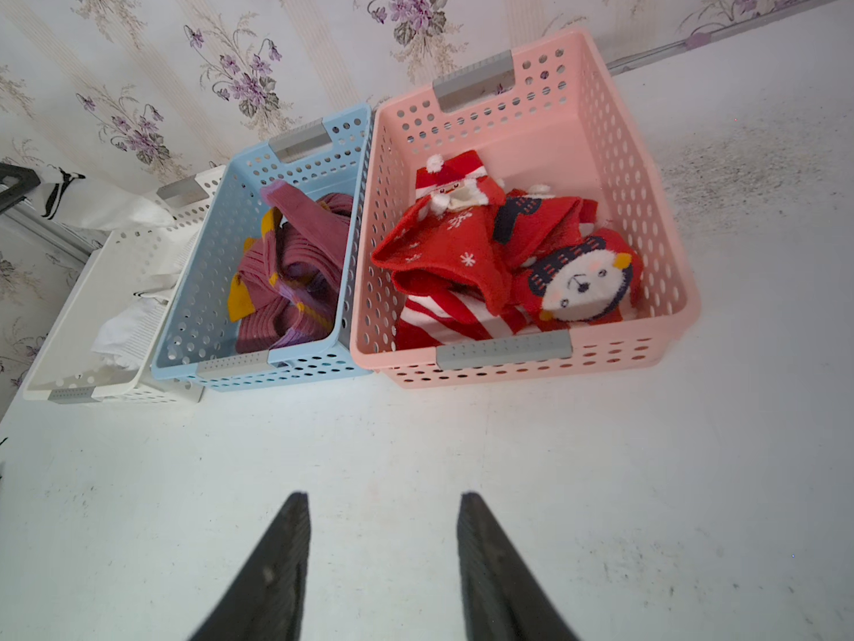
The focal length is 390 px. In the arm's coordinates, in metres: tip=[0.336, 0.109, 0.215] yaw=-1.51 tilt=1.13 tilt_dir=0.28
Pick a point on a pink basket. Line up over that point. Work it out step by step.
Pink basket: pixel (507, 352)
Spot straight below the gripper: (512, 560)
Error right in the picture ≈ 0.028 m
Error up in the picture ≈ 0.094 m
Picture right, in the arm's axes = (cos(yaw), sin(yaw)) = (cos(-1.51), sin(-1.51)) = (0.061, -0.998)
Picture up, in the arm's axes = (-sin(yaw), cos(yaw)) = (0.998, 0.061)
Move = error right · picture right + error up · picture up = 0.028 · (0.061, -0.998) + 0.094 · (0.998, 0.061) = (0.096, -0.022) m
Goal = tip + move = (0.336, 0.109) + (0.096, -0.022) = (0.432, 0.087) m
Length of the move = √(0.096² + (-0.022)²) = 0.098 m
Lined up already (within 0.02 m)? 0.098 ≥ 0.02, so no
